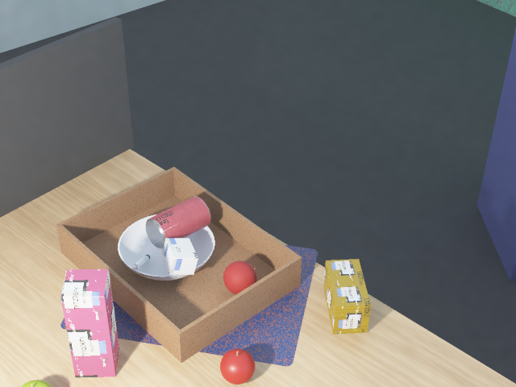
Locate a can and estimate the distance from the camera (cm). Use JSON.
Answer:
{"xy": [178, 221], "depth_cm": 165.2}

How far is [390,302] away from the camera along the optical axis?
8.636 feet

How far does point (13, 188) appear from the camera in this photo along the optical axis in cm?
181.6

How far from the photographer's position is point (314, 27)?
4134 millimetres

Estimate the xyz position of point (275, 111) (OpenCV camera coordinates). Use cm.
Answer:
(7.3, -34.3, 351.5)

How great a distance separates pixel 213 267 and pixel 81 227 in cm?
28.7

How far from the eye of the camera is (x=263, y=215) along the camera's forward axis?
2968 millimetres

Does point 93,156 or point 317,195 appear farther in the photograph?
point 317,195

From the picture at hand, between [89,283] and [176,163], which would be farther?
[176,163]

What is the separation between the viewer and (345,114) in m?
3.502

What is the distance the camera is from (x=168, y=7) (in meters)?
4.295

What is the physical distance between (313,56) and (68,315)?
272.0 cm

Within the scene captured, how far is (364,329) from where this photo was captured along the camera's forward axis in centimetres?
156.2

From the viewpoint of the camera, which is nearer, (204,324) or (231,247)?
(204,324)

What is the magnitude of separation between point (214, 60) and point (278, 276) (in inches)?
94.48

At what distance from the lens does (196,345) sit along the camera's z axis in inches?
59.51

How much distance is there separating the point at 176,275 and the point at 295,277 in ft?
0.763

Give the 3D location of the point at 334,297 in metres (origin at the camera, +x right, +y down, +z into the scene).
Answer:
(0.140, 0.191, 1.537)
